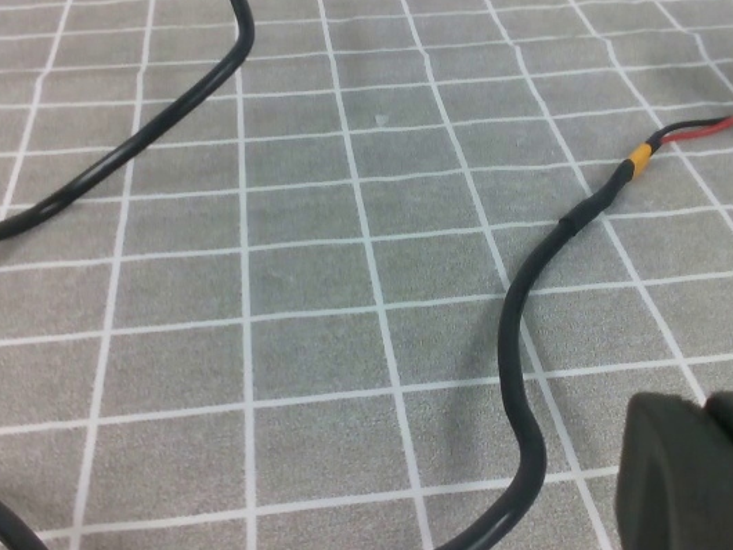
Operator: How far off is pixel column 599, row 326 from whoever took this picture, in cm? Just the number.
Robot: 28.9
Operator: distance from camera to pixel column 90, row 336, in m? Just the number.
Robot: 0.303
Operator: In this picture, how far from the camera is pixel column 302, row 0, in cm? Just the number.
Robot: 48.4
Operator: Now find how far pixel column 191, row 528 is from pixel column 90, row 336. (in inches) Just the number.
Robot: 3.6
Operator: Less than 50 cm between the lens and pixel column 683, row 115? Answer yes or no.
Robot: yes
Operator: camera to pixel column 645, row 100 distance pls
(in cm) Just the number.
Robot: 39.1
